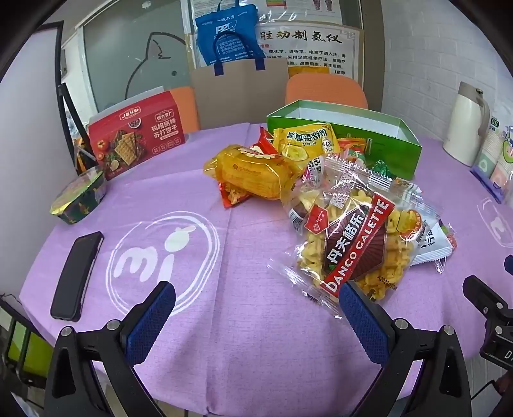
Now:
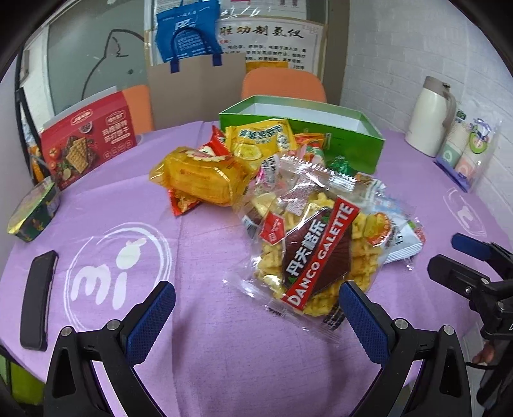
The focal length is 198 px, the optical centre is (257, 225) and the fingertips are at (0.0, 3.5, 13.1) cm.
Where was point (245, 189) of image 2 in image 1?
[292, 186]
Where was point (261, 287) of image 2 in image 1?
[302, 275]
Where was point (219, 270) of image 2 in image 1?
[264, 257]
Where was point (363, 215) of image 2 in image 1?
[397, 212]
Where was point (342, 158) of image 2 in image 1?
[382, 163]
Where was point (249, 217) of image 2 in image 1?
[295, 210]
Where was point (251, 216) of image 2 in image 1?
[297, 210]
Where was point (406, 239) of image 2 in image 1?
[438, 241]
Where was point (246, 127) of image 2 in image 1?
[293, 130]
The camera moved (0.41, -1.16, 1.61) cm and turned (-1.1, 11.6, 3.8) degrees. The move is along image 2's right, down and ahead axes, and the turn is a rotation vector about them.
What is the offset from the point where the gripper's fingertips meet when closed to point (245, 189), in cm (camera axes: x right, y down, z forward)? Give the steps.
In image 1: (292, 186)
Lens distortion: small
Without the rotation = (292, 186) rotated by (1.1, -11.6, -3.8) degrees = (249, 182)
Shift in y = 182 − 189 = -7 px, too small to triangulate
Depth ≈ 19.3 cm
Right of the camera = (x − centre x) × depth / focal length = (245 − 257) × 19.3 / 198 = -1.2 cm
Down from the camera = (y − centre y) × depth / focal length = (189 − 225) × 19.3 / 198 = -3.5 cm
Offset = (right, down, depth) − fingertips = (-1.2, -3.5, 19.3) − (0.0, 3.5, 13.1) = (-1.2, -7.0, 6.2) cm
Would closing now pinch that exact spot? no
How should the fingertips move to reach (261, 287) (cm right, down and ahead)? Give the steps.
In image 1: (302, 275)
Lens distortion: small
Without the rotation = (302, 275) rotated by (1.1, -11.6, -3.8) degrees = (264, 268)
Shift in y = 268 − 287 = -19 px
Pixels from centre = 268 − 225 = 43 px
Depth = (focal length × move down − pixels from centre × move ahead) / shift = (198 × (-1.16) − 43 × 1.61) / (-19) = (-229.68 − 69.23) / (-19) = -298.91 / (-19) = 15.7 cm
Right of the camera ≈ 0.3 cm
Down from the camera ≈ 5.1 cm
Offset = (right, down, depth) − fingertips = (0.3, 5.1, 15.7) − (0.0, 3.5, 13.1) = (0.3, 1.6, 2.6) cm
Would closing now pinch that exact spot? no
